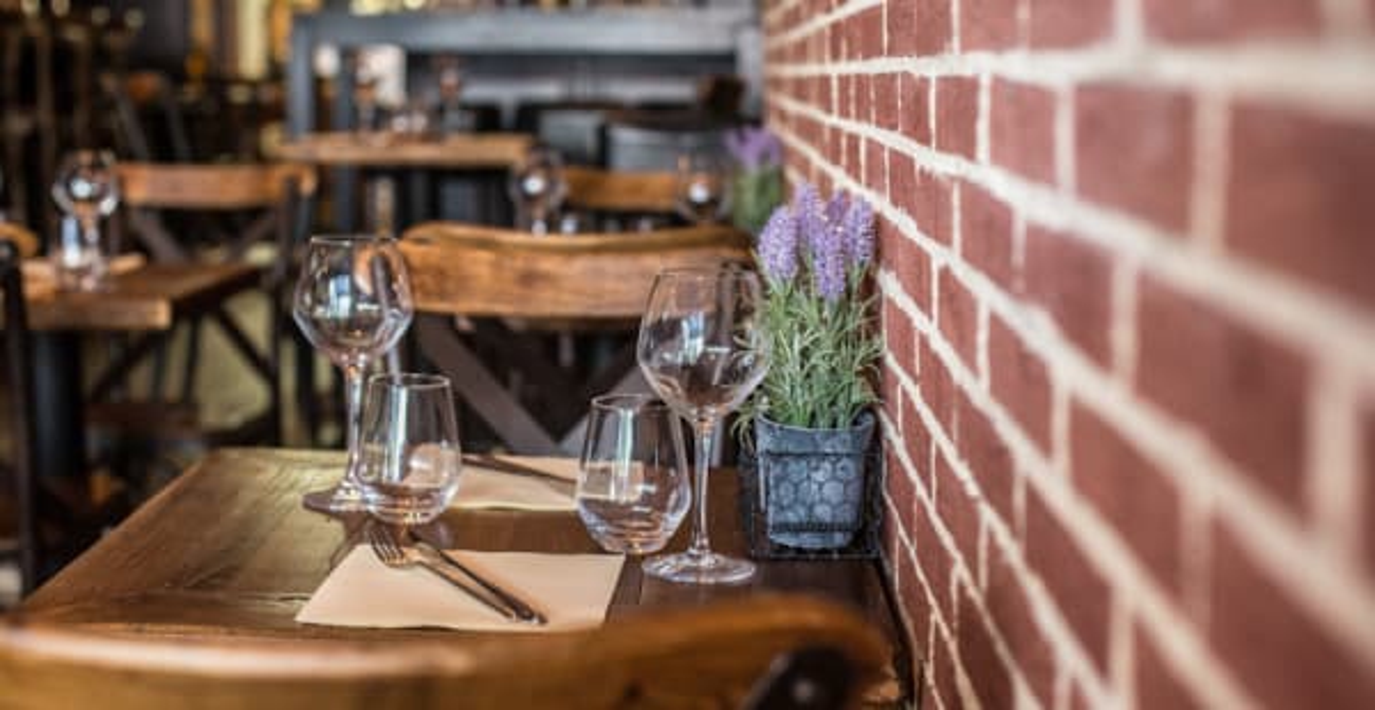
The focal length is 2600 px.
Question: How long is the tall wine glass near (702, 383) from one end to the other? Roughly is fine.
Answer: 0.2 m

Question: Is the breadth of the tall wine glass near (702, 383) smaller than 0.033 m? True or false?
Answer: false

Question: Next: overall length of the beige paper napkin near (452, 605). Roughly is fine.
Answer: 0.2 m

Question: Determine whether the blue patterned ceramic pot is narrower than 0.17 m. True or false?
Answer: true

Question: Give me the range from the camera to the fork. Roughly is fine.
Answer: 1.7 m

